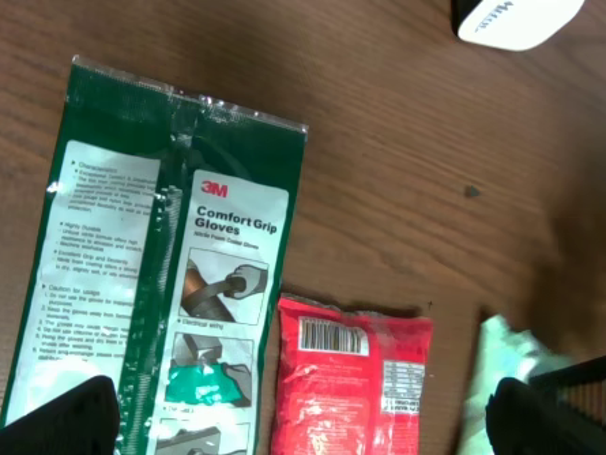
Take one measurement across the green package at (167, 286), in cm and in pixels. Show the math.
Physical span ~ 13.2 cm
Opposite edges: (34, 260), (272, 307)
Span in pixels = sqrt((272 - 34)**2 + (307 - 260)**2) = 243 px
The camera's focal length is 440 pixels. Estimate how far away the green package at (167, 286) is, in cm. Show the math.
Depth = focal length * physical span / span in pixels = 440 * 13.2 / 243 = 23.9 cm
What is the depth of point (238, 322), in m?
0.26
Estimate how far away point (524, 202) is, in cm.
37.3
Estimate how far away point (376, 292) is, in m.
0.31
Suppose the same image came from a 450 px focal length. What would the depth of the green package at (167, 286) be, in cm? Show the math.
Depth = focal length * physical span / span in pixels = 450 * 13.2 / 243 = 24.4 cm
